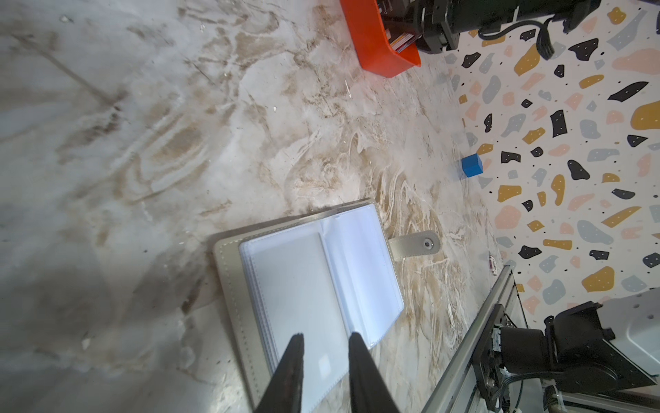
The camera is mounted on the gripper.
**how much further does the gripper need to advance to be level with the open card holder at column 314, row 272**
61 millimetres.

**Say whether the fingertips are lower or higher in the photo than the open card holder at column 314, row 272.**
Lower.

